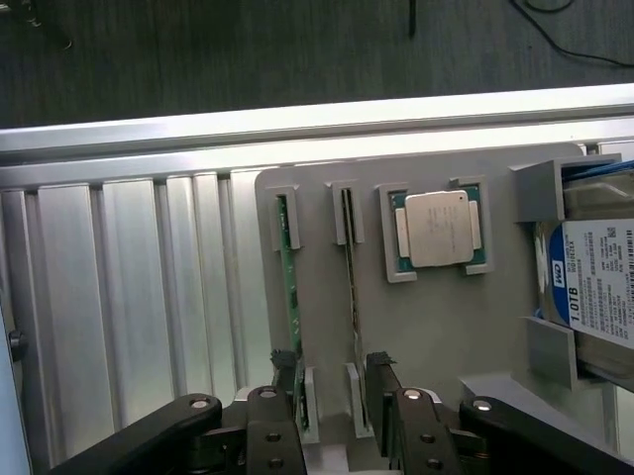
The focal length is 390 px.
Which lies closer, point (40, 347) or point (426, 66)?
point (40, 347)

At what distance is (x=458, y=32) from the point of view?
1.118m

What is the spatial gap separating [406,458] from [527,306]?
0.204m

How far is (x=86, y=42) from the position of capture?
3.493 feet

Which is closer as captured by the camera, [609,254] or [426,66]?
[609,254]

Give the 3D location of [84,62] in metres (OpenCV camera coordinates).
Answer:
(-0.638, -0.495, 1.063)

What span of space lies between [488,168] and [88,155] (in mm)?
252

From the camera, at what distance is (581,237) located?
197 mm

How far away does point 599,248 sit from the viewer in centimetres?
18.7

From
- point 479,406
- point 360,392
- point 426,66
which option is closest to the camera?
point 479,406

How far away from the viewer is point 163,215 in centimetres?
24.4

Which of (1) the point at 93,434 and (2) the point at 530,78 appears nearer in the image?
(1) the point at 93,434

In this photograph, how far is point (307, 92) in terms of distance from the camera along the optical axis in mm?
1095

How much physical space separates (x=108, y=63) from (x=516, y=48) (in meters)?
1.165

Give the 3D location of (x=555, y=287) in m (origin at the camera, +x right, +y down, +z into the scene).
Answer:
(0.137, 0.026, 0.222)

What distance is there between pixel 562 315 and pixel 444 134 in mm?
129

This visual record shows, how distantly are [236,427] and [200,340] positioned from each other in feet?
0.514

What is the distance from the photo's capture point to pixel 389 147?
0.248 meters

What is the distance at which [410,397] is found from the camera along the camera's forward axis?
104 mm

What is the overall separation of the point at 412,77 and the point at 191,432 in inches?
46.54

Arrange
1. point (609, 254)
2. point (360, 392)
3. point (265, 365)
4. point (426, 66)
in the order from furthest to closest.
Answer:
point (426, 66)
point (265, 365)
point (360, 392)
point (609, 254)

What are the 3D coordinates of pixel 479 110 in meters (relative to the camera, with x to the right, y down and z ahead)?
(0.105, -0.085, 0.249)

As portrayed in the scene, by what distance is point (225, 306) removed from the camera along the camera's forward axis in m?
0.245
